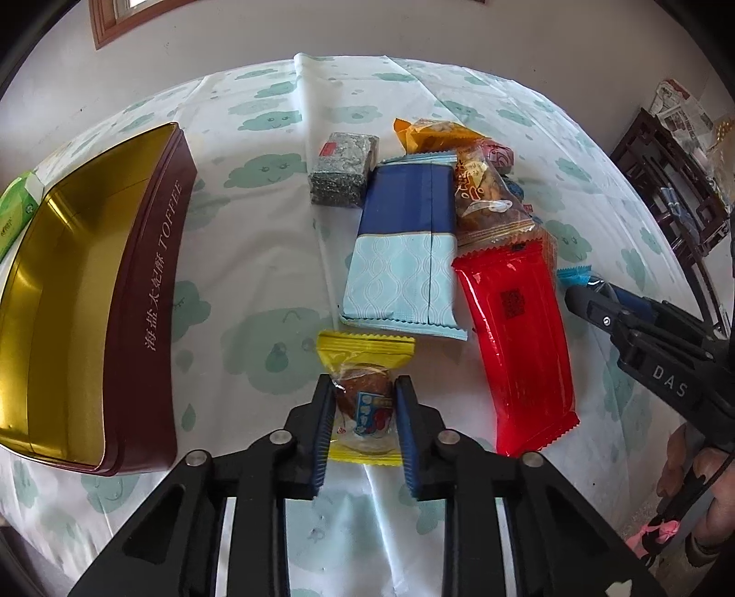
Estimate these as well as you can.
I need to know: is the surface at 228,189 nearer the camera than the surface at 201,350 is? No.
Which one is more in the foreground, the surface at 572,230 or the surface at 445,358? Reply in plain English. The surface at 445,358, it seems.
Camera distance of the surface at 280,164? Round it. Reply in plain English. I'd estimate 19 centimeters.
Depth of the surface at 339,178 from the viewer? Round it. Reply in plain English. I'd estimate 16 centimeters.
Tell me the distance from the viewpoint to the surface at 561,258. Round it. Reply in plain English. About 18 centimeters.
Can you measure the surface at 445,358 to the surface at 201,350? Round it. Reply in plain English. approx 13 centimeters
